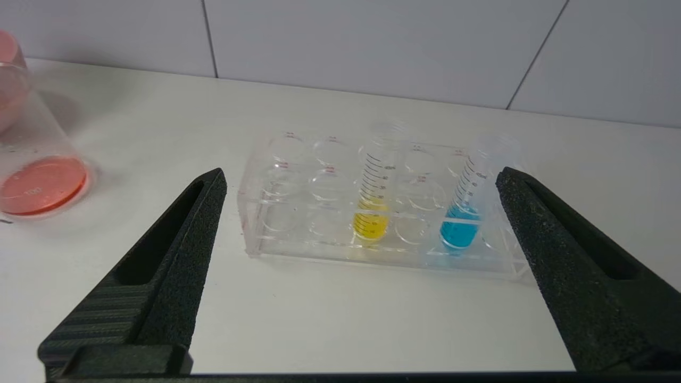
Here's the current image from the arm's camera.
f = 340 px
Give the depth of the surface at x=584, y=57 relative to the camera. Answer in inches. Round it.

16 inches.

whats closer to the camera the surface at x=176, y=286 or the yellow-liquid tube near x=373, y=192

The surface at x=176, y=286.

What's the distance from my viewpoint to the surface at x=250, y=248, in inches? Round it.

12 inches.

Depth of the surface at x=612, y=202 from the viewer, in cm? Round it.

39 centimetres.

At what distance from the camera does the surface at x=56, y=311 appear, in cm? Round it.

26 centimetres.

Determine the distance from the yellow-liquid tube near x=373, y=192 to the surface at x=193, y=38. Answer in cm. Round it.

32 centimetres.

